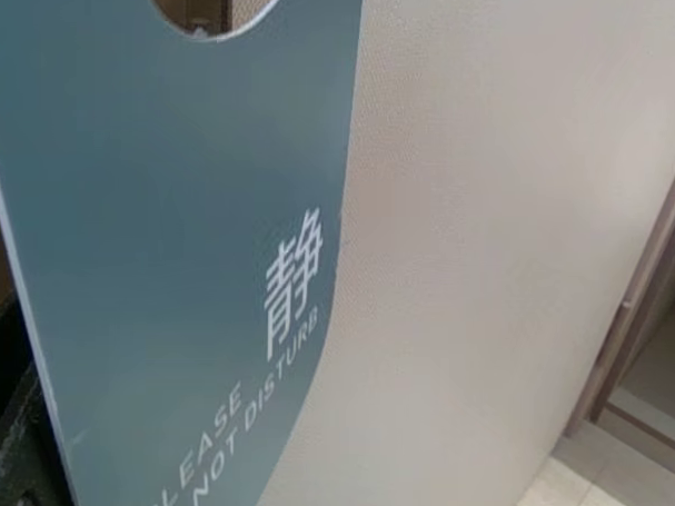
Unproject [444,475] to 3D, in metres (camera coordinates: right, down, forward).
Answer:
(0.094, 0.196, 0.639)

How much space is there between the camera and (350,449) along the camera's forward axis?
42.4cm

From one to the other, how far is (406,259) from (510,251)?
0.163m

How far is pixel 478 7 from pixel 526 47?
2.73 inches

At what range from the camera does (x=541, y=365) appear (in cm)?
76.0

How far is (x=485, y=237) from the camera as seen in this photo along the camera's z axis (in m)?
0.442

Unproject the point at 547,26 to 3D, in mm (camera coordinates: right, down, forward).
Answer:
(108, -117, 365)

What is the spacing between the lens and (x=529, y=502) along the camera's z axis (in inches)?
42.26

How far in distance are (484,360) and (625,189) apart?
26.0 cm

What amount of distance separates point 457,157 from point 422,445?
10.50 inches

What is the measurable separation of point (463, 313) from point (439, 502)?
10.73 inches

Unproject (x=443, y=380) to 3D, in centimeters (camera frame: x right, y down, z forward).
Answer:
(7.4, 9.0, 50.8)

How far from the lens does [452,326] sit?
0.472 metres

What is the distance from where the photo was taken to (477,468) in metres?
0.740

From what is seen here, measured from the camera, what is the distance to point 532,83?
15.12 inches

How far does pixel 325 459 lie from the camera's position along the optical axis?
39.8cm

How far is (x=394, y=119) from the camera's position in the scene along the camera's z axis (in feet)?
0.924

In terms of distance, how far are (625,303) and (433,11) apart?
826mm
